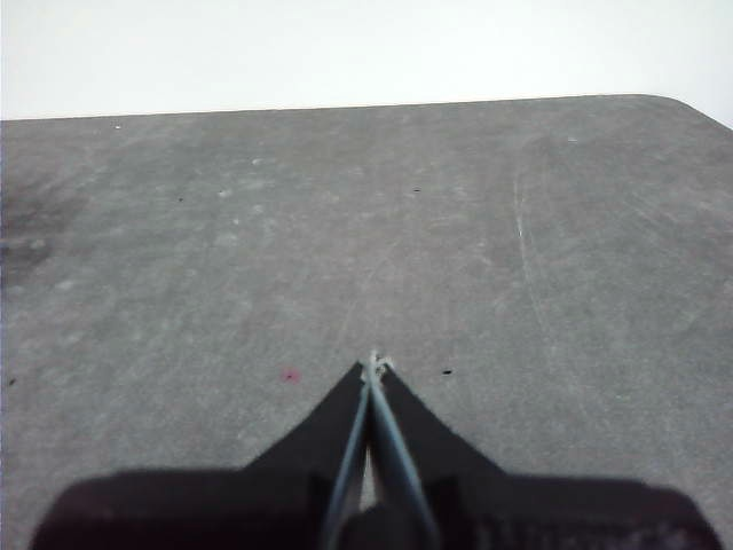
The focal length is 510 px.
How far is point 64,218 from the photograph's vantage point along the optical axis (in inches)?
18.48

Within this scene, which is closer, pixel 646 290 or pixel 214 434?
pixel 214 434

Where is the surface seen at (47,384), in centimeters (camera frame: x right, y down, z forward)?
(-18.8, 6.4, 29.7)

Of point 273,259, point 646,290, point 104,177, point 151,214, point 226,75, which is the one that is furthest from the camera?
point 226,75

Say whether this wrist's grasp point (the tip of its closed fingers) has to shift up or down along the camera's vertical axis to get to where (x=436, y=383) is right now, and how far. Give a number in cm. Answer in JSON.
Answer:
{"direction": "down", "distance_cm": 3.6}

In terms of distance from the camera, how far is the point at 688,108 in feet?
2.25

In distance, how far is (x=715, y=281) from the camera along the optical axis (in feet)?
1.18

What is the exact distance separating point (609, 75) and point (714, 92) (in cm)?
15.4

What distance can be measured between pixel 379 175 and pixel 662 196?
0.26 m

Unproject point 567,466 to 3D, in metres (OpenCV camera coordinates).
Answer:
(0.090, 0.091, 0.243)

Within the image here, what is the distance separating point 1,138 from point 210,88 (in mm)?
269

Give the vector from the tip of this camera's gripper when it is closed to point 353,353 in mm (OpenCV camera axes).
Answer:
(-13, 22, 177)

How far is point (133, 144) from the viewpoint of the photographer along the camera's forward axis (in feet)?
2.05

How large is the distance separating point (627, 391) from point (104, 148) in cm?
60.8

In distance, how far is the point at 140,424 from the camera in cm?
27.1

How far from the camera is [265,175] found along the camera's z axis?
53.9 cm

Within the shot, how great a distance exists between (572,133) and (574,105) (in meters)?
0.11

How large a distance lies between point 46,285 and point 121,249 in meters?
0.06

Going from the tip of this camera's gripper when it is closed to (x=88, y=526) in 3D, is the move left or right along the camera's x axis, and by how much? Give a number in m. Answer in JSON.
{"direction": "left", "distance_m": 0.029}

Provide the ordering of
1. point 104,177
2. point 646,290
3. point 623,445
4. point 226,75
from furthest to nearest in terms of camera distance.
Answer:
point 226,75 > point 104,177 > point 646,290 > point 623,445

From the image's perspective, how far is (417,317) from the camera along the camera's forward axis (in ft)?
1.11

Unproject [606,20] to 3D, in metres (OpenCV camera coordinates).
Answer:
(0.298, -0.327, 0.669)

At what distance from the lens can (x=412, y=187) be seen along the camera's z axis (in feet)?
1.65

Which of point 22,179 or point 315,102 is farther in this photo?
point 315,102

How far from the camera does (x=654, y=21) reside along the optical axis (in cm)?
66.9

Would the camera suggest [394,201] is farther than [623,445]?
Yes

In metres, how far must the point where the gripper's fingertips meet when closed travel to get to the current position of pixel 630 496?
0.08
